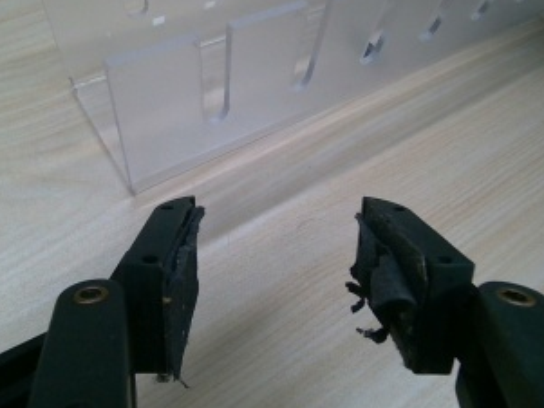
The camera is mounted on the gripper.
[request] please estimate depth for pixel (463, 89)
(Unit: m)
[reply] Pixel (463, 89) is at a depth of 0.223 m.
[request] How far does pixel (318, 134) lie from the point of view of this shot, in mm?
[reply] Relative to the camera, pixel (318, 134) sits at a depth of 186 mm.
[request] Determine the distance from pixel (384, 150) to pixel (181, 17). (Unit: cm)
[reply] Going straight from pixel (384, 150) to pixel (181, 17) covers 11.3 cm.
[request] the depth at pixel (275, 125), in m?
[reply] The z-distance from the camera to pixel (275, 125) is 0.175 m.
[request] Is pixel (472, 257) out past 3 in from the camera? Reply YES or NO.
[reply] YES
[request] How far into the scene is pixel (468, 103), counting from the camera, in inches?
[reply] Pixel (468, 103) has a depth from the camera of 8.6 in.
